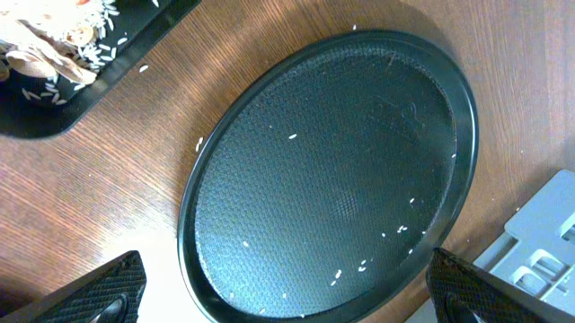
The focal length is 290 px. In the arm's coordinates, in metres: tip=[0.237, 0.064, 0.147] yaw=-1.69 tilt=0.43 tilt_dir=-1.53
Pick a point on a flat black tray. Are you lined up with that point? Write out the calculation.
Flat black tray: at (118, 73)
Spot straight below the gripper: (208, 139)
Error right in the image ≈ -0.051 m
Error up in the image ≈ 0.049 m
Image right, in the arm's axes = (cos(yaw), sin(yaw)) = (cos(-1.69), sin(-1.69)) = (-0.119, -0.993)
Image up, in the arm's axes = (-sin(yaw), cos(yaw)) = (0.993, -0.119)
Move = error right · image right + error up · image up = -0.051 · (-0.119, -0.993) + 0.049 · (0.993, -0.119) = (0.055, 0.045) m
Goal = tip + move = (0.237, 0.064) + (0.055, 0.045) = (0.292, 0.109) m
Distance to move = √(0.055² + 0.045²) = 0.071 m
Lined up (within 0.02 m)? 0.071 ≥ 0.02, so no
